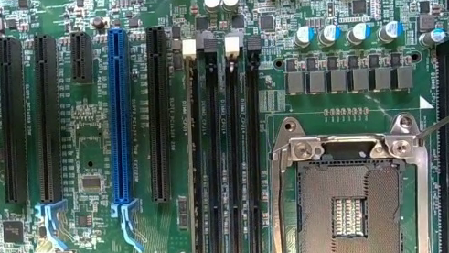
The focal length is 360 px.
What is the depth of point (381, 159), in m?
0.179
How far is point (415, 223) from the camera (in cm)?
18.0
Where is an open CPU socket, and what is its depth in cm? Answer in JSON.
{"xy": [351, 212], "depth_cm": 18.3}
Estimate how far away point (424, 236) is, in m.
0.180
